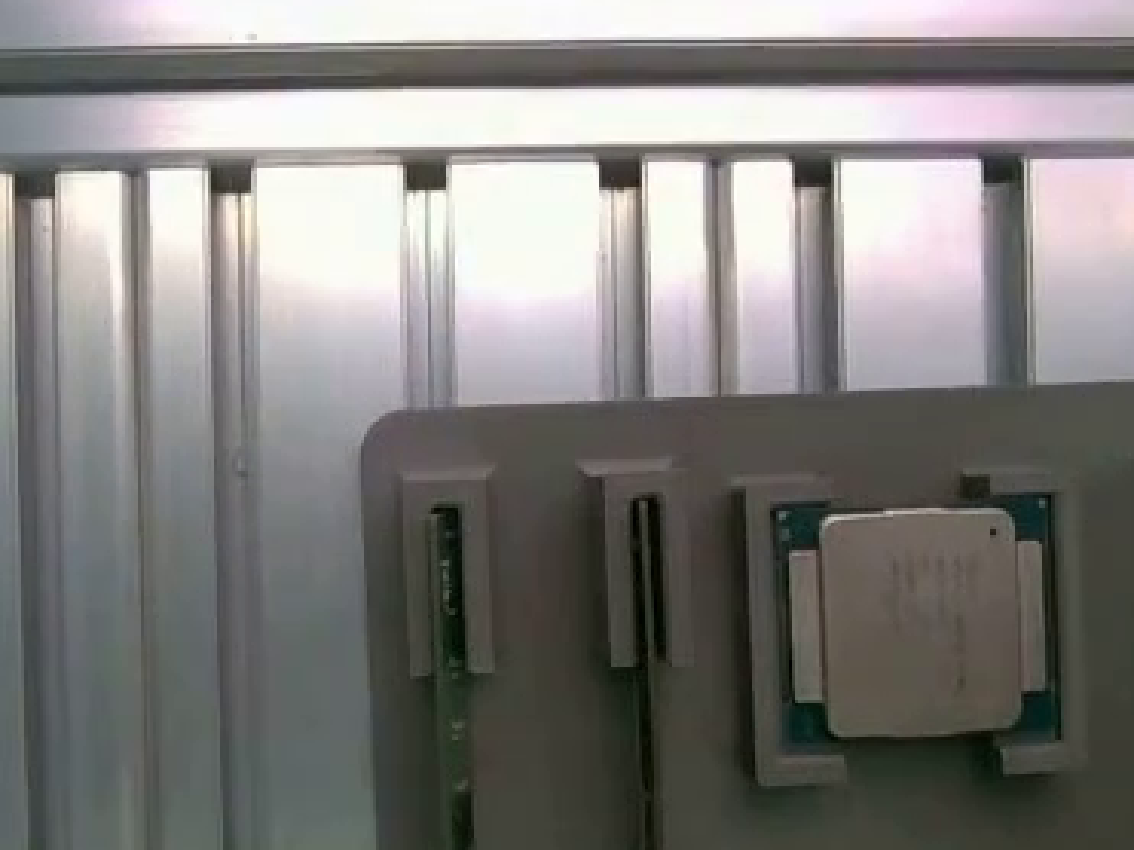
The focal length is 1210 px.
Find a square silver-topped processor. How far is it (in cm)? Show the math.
Location: (921, 585)
Edge pixels: (918, 512), (925, 735)
Size in the image = √((925 - 918)² + (735 - 512)²) = 223 px
True size ≈ 4.2 cm
Depth = focal length × true size / size in the image = 1210 × 4.2 / 223 = 22.8 cm
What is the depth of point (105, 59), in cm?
24.4
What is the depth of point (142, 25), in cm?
24.3
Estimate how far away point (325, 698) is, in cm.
24.2
